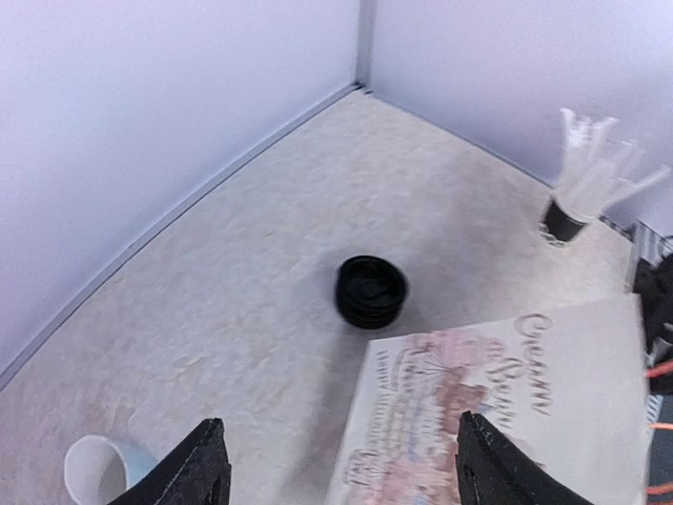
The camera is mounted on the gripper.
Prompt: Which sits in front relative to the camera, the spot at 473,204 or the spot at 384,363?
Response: The spot at 384,363 is nearer the lens.

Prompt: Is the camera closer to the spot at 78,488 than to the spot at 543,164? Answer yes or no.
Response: yes

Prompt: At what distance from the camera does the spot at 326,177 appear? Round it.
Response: Roughly 0.64 m from the viewpoint.

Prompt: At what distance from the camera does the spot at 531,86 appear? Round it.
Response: About 0.61 m from the camera.

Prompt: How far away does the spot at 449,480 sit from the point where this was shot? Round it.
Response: Around 0.24 m.

